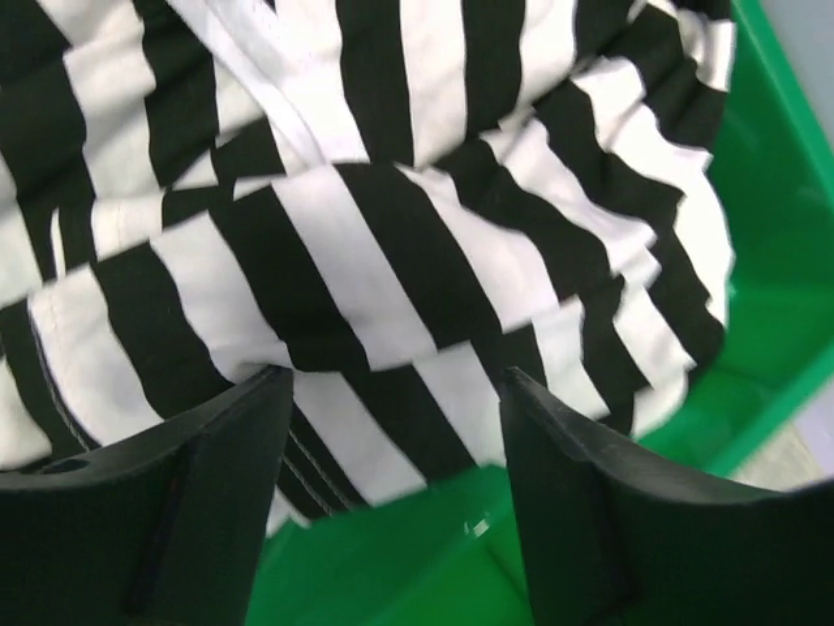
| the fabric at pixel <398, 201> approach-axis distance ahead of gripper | 3.8 cm |
